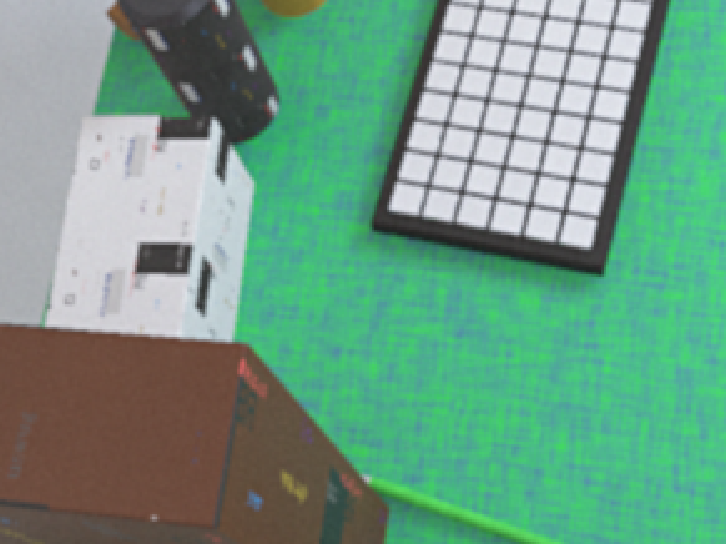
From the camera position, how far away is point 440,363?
2.216 ft

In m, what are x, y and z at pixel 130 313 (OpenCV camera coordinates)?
(-0.115, 0.021, 0.627)

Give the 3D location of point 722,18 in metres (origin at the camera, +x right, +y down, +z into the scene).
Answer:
(0.203, -0.143, 0.719)

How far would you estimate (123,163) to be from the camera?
65.8 centimetres

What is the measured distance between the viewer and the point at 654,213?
26.94 inches

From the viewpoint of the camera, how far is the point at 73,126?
70.15 inches

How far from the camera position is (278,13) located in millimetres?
771

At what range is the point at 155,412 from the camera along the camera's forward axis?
15.43 inches

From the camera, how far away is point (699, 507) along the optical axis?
0.624 metres

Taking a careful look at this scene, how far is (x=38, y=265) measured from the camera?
171.2 cm

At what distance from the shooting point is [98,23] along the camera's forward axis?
6.026 ft
